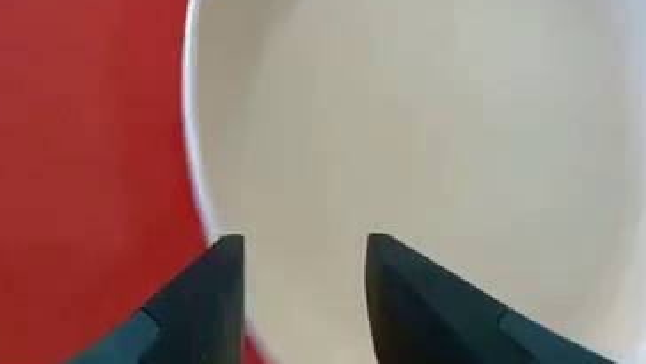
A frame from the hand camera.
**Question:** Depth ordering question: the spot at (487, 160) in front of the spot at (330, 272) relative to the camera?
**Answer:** no

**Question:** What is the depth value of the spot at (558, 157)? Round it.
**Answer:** approximately 25 cm

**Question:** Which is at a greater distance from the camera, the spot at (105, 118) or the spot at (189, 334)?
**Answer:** the spot at (105, 118)

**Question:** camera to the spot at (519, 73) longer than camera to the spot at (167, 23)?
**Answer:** yes

